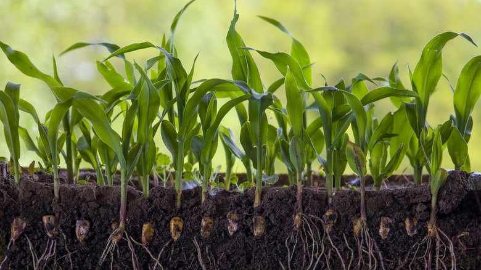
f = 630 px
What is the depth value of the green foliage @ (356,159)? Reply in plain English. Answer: The estimated depth of the green foliage @ (356,159) from the camera is 0.350 m.
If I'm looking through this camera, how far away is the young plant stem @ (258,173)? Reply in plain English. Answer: The scene depth at the young plant stem @ (258,173) is 0.350 m.
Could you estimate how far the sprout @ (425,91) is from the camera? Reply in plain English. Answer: The estimated depth of the sprout @ (425,91) from the camera is 0.370 m.
